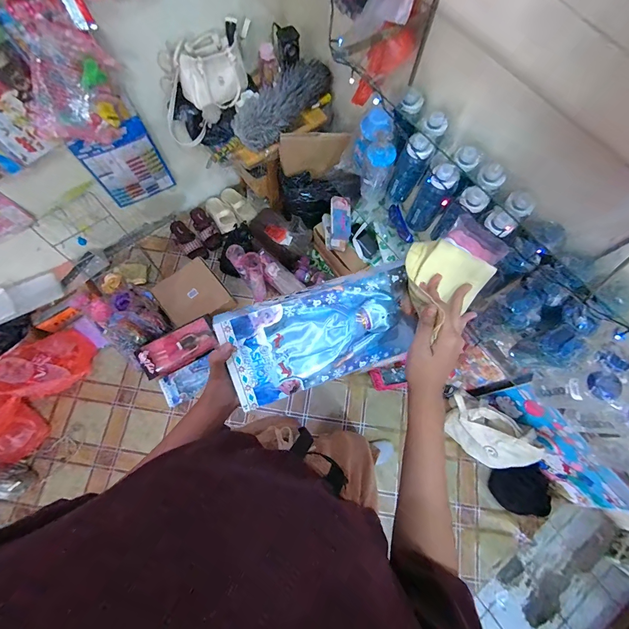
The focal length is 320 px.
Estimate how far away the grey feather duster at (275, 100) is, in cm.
108.6
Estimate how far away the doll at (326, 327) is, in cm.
42.7
